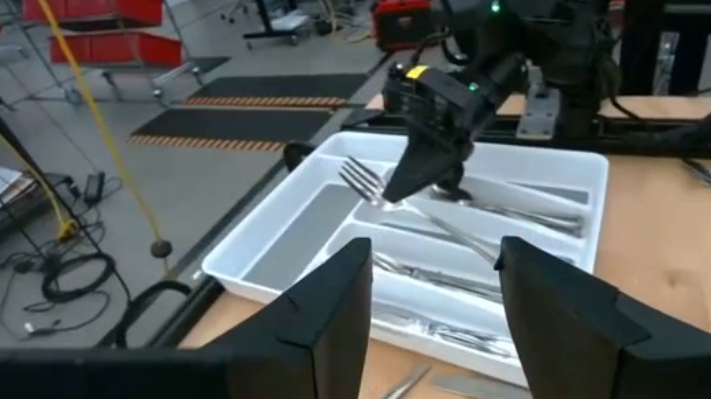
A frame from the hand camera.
the knife located at (490,391) side-to-side offset from the fingertips = right by 0.069m
axial distance tip to the knife located at (490,391) = 0.189m
Wrist-cam up/down from the gripper axis toward the knife located at (490,391) = down
